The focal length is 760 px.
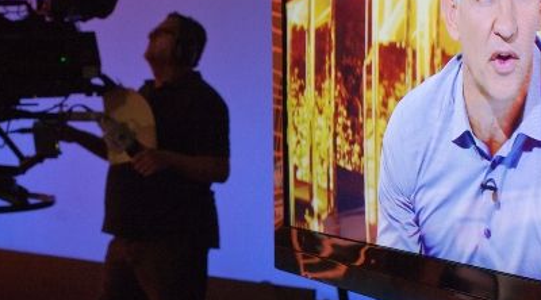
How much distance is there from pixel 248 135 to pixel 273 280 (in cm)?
76

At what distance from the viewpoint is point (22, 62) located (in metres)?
2.18

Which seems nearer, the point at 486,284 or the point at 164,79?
the point at 486,284

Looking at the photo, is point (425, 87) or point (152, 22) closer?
point (425, 87)

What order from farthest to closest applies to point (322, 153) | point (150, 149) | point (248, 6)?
point (248, 6), point (150, 149), point (322, 153)

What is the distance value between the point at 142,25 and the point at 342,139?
286cm

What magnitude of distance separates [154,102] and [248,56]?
1.20 metres

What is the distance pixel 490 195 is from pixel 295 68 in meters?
0.62

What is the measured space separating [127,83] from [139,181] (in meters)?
1.68

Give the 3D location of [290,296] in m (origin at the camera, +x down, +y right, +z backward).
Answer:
(0.74, 0.09, -3.87)

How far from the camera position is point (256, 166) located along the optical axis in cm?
400

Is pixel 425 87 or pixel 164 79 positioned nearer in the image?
pixel 425 87

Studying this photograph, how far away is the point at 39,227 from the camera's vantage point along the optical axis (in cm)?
469

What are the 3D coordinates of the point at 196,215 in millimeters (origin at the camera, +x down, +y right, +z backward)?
(247, -280, -2854)

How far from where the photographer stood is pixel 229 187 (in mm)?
4064

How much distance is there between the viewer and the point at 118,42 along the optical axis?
442 cm

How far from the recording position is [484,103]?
1.46m

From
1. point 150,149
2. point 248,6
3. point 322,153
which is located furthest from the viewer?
point 248,6

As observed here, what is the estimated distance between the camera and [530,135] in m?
1.38

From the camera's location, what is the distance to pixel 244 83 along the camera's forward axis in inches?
158

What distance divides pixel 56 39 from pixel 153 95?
28.5 inches

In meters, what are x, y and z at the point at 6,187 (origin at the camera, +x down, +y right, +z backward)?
(0.12, -0.81, -2.26)

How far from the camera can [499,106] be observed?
1.43 meters
